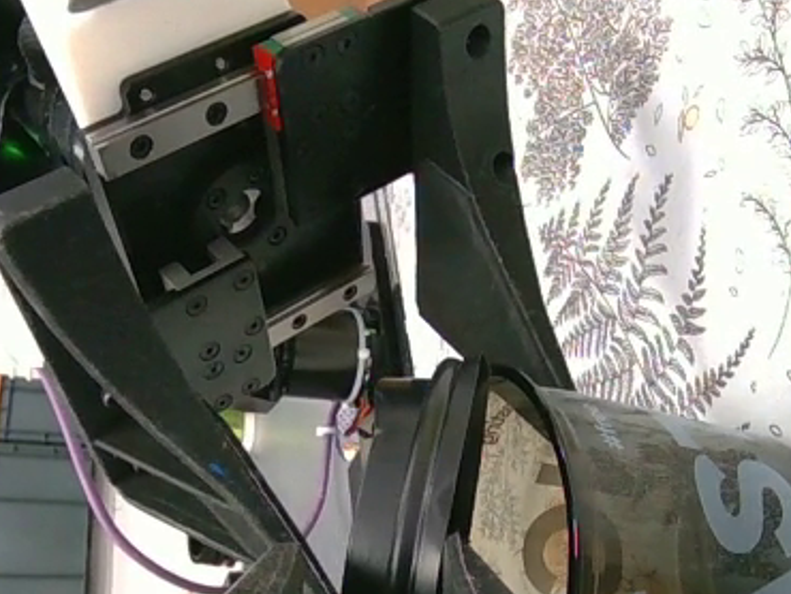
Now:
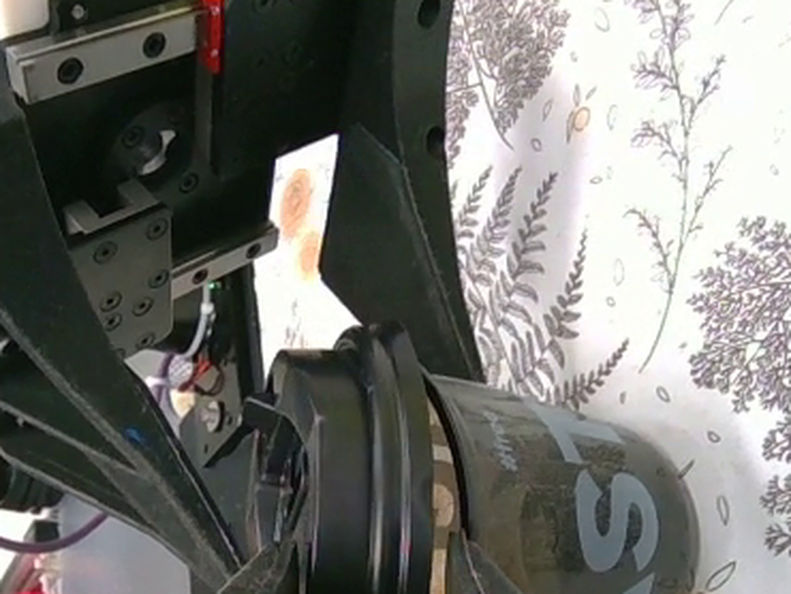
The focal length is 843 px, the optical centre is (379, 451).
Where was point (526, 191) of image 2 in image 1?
[645, 196]
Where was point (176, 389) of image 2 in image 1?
[343, 435]
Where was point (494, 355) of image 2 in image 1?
[627, 362]
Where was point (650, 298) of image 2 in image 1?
[773, 281]
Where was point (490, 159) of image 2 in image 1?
[609, 172]
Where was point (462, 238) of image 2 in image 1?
[588, 252]
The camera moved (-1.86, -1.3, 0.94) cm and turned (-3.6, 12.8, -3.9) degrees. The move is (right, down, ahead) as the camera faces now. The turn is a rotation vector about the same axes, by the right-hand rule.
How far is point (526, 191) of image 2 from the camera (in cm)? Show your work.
Same point in image 1: (645, 196)
Lens distortion: small
Corrected for the turn = (645, 196) rotated by (3.6, -12.8, 3.9) degrees = (470, 162)
Shift in x = 470 − 526 = -56 px
Pixels from centre = 470 − 379 = 91 px
Depth = (focal length × move right − pixels from centre × move ahead) ÷ shift = (843 × (-1.86) − 91 × 0.94) ÷ (-56) = (-1567.98 − 85.54) ÷ (-56) = -1653.52 ÷ (-56) = 29.5 cm
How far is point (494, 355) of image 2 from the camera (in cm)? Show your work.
Same point in image 1: (627, 362)
Lens distortion: small
Corrected for the turn = (627, 362) rotated by (3.6, -12.8, 3.9) degrees = (440, 323)
Shift in x = 440 − 494 = -54 px
Pixels from centre = 440 − 379 = 61 px
Depth = (focal length × move right − pixels from centre × move ahead) ÷ shift = (843 × (-1.86) − 61 × 0.94) ÷ (-54) = (-1567.98 − 57.34) ÷ (-54) = -1625.32 ÷ (-54) = 30.1 cm
